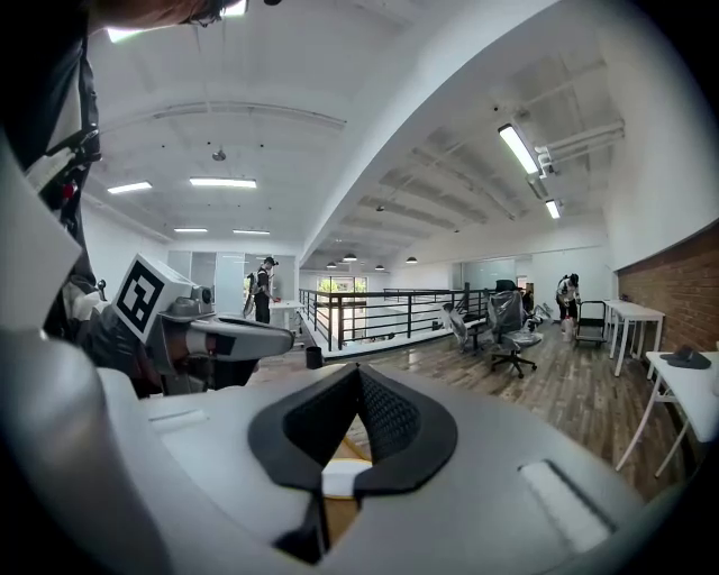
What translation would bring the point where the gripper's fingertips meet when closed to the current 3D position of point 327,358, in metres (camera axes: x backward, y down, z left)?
(-2.236, 1.102, 0.467)

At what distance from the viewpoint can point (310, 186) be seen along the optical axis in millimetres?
3853

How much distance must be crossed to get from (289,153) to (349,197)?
2084 millimetres

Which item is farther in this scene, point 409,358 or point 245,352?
point 409,358

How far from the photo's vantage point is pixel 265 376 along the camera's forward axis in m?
1.757

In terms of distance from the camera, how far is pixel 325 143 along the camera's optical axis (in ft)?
8.059

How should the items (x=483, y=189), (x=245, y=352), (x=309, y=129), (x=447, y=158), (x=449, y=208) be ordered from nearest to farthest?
(x=245, y=352), (x=309, y=129), (x=447, y=158), (x=483, y=189), (x=449, y=208)

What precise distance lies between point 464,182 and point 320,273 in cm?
493.9

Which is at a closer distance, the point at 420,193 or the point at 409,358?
the point at 409,358

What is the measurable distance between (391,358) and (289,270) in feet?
15.967

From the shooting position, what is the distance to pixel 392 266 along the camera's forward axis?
616.1 cm

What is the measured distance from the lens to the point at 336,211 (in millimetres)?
2244

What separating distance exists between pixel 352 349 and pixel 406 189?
3.694 metres

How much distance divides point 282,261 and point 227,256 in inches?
79.67

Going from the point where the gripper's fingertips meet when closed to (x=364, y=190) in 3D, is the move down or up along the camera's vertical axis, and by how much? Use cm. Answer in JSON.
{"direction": "up", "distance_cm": 103.2}

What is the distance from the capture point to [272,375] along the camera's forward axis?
180.5 centimetres

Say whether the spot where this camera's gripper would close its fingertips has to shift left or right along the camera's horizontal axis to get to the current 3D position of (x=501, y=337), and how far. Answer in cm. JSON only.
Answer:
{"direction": "right", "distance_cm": 182.3}

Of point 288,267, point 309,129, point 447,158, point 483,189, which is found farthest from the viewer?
point 288,267

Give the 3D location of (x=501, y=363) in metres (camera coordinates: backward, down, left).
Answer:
(-1.737, 1.108, -1.900)

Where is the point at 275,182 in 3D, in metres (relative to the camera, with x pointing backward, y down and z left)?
(-3.581, -2.421, 2.064)

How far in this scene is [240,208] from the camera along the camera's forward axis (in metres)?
4.632

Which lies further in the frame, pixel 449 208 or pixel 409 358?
pixel 449 208

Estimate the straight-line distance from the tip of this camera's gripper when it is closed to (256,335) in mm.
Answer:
98

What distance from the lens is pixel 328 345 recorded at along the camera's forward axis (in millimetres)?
2575

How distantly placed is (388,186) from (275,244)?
4292 millimetres

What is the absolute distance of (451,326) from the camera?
2.615 metres

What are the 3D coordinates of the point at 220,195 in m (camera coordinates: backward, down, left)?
(-3.754, -2.439, 3.994)
